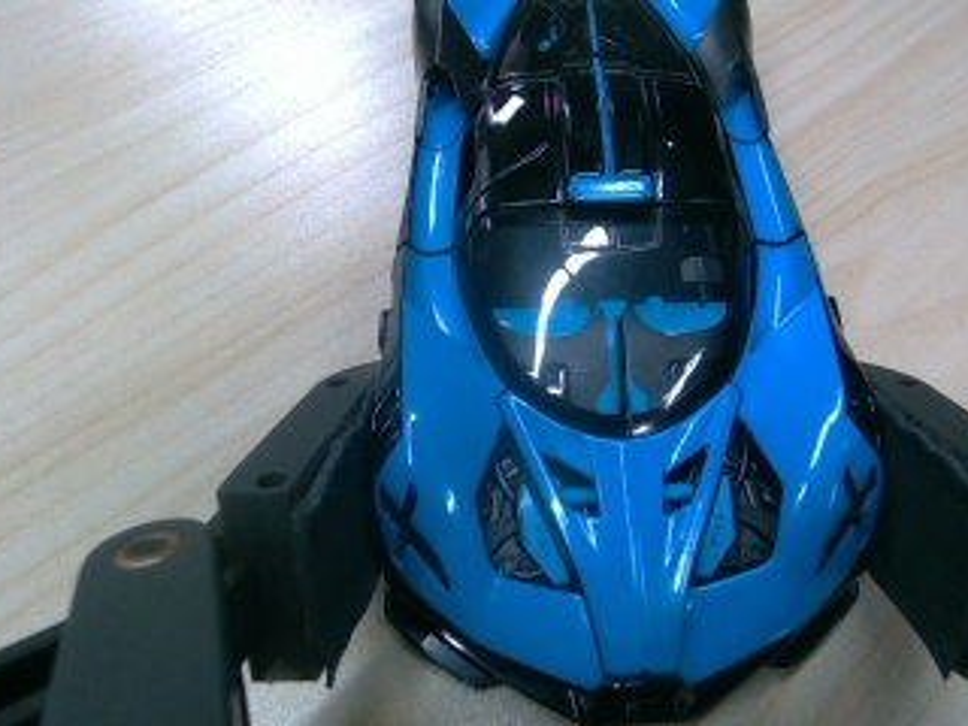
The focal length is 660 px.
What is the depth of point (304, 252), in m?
0.132
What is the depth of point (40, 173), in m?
0.143
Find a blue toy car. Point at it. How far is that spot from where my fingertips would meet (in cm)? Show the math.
Where the fingertips would meet: pixel (607, 407), depth ≈ 11.4 cm
Blue toy car: pixel (627, 476), depth ≈ 7.3 cm
Forward = object depth - fingertip depth = 7.3 - 11.4 = -4.1 cm
Right of the fingertips ≈ -0.1 cm
Down from the fingertips ≈ 0.5 cm
Total distance = √(forward² + right² + down²) = √((-4.1)² + (-0.1)² + 0.5²) = 4.1 cm
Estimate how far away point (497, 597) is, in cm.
7.2
